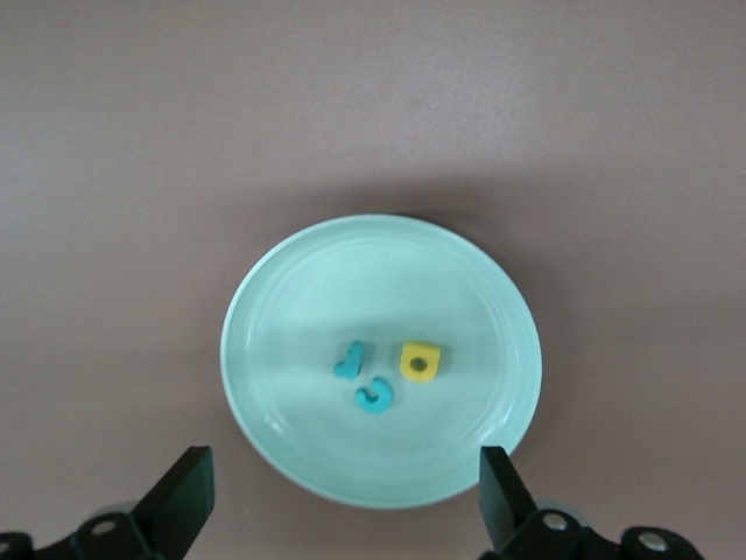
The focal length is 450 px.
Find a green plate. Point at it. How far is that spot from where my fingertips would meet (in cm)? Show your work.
Where the fingertips would meet: pixel (348, 456), depth ≈ 16.4 cm
Green plate: pixel (281, 337), depth ≈ 29.6 cm
Ahead = object depth − fingertip depth = 29.6 − 16.4 = 13.2 cm
Right of the fingertips ≈ -5.2 cm
Down from the fingertips ≈ -2.8 cm
Distance = √(ahead² + right² + down²) = √(13.2² + (-5.2)² + (-2.8)²) = 14.5 cm
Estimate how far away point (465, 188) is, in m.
0.268
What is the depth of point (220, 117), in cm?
27.0
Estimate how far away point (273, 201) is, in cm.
28.1
